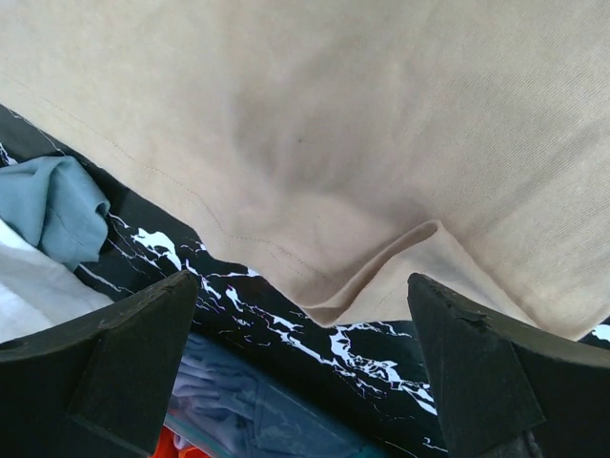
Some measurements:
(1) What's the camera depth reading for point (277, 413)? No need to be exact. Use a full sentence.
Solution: From the viewpoint of this photo, point (277, 413) is 26 centimetres away.
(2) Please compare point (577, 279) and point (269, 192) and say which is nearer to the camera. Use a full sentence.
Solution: In the depth comparison of point (577, 279) and point (269, 192), the closer one is point (577, 279).
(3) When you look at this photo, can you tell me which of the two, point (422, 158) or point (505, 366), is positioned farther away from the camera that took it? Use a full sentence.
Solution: Depth comparison of point (422, 158) and point (505, 366): the farther is point (422, 158).
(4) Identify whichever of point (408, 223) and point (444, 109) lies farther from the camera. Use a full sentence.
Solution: Depth comparison of point (408, 223) and point (444, 109): the farther is point (408, 223).
